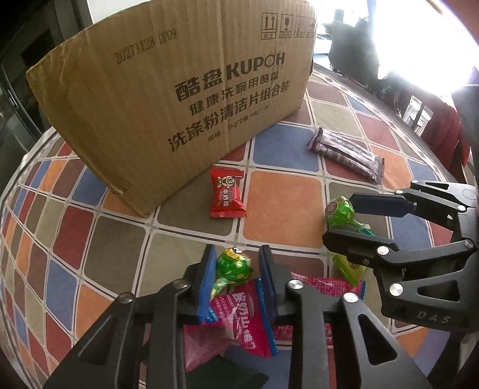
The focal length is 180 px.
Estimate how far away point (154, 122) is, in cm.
9.3
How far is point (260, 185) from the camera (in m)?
0.163
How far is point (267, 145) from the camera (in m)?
0.185
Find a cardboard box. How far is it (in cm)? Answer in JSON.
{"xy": [162, 87], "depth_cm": 7.9}
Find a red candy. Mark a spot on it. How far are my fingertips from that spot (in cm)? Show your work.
Where the fingertips would meet: at (236, 251), depth ≈ 13.1 cm
Red candy: at (225, 179), depth ≈ 14.9 cm
Ahead = object depth - fingertip depth = 14.9 - 13.1 = 1.8 cm
Right of the fingertips ≈ -0.9 cm
Down from the fingertips ≈ -5.5 cm
Total distance = √(ahead² + right² + down²) = √(1.8² + (-0.9)² + (-5.5)²) = 5.9 cm
